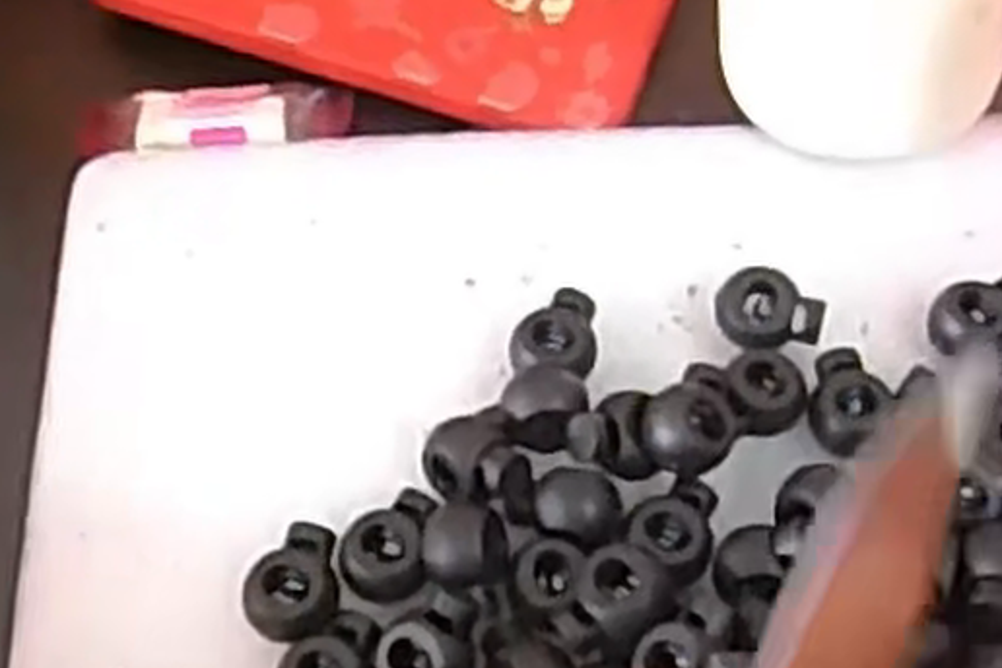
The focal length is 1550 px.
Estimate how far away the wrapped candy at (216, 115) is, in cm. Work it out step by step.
Endpoints: (83, 126), (353, 108)
True span ≈ 6.4 cm
Span in pixels = √((353 - 83)² + (126 - 108)²) = 271 px
Depth = focal length × true span / span in pixels = 1550 × 6.4 / 271 = 36.6 cm
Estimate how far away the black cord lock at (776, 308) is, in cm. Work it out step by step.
Endpoints: (714, 308), (825, 308)
True span ≈ 2.4 cm
Span in pixels = 825 - 714 = 111 px
Depth = focal length × true span / span in pixels = 1550 × 2.4 / 111 = 33.5 cm
